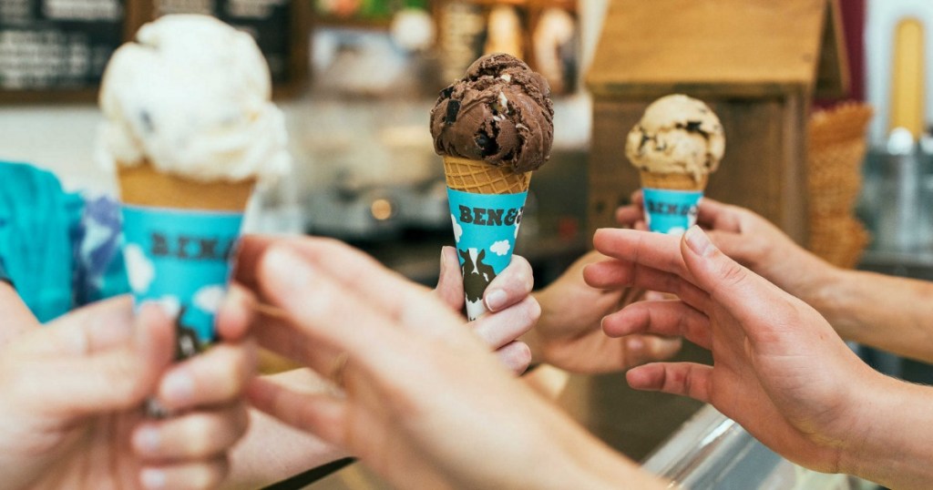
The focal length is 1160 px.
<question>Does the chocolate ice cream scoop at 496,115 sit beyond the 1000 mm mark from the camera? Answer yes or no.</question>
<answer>No.</answer>
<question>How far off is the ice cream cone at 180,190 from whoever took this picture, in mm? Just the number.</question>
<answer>476</answer>
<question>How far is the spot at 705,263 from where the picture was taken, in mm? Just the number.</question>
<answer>645</answer>
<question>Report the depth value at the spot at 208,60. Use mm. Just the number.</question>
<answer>468</answer>
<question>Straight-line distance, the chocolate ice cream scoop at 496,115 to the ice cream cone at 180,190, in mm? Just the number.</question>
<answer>200</answer>
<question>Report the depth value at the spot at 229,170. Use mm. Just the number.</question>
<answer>477</answer>
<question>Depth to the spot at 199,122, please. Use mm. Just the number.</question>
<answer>463</answer>
